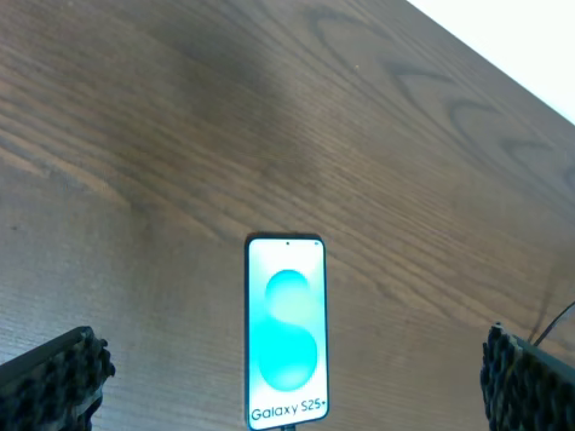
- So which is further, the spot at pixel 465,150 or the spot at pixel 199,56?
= spot at pixel 465,150
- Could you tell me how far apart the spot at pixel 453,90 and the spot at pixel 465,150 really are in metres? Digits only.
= 0.077
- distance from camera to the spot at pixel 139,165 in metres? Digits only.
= 0.312
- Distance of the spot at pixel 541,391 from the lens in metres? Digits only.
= 0.075
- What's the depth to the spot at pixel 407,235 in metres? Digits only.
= 0.417
